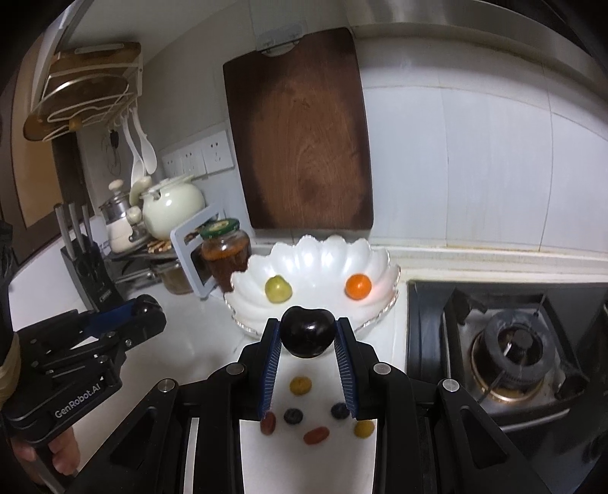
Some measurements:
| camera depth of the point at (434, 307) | 346 mm |
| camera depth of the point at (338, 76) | 300 mm |
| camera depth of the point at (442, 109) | 292 mm |
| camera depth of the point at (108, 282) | 442 mm |
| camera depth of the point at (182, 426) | 53 mm |
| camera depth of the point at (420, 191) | 389 mm |
